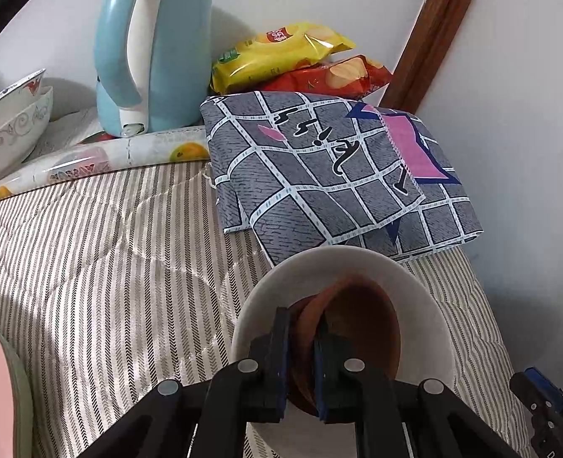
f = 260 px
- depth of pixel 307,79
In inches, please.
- I'd say 10.2 inches.
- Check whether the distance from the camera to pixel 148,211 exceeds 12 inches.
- No
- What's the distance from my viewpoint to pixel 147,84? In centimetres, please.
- Estimated at 19.5 centimetres.
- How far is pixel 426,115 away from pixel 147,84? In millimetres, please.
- Just about 465 millimetres.
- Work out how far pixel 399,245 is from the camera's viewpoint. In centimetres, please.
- Approximately 21.9 centimetres.
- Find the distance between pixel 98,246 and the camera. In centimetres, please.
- About 16.9 centimetres from the camera.
